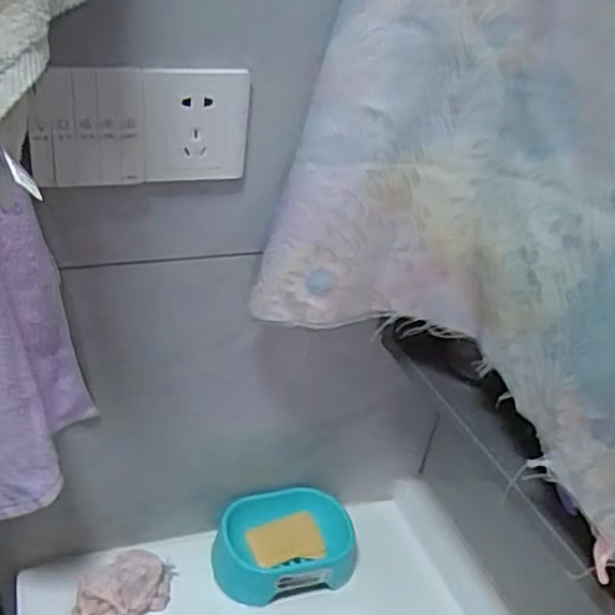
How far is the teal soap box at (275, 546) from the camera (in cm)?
77.5
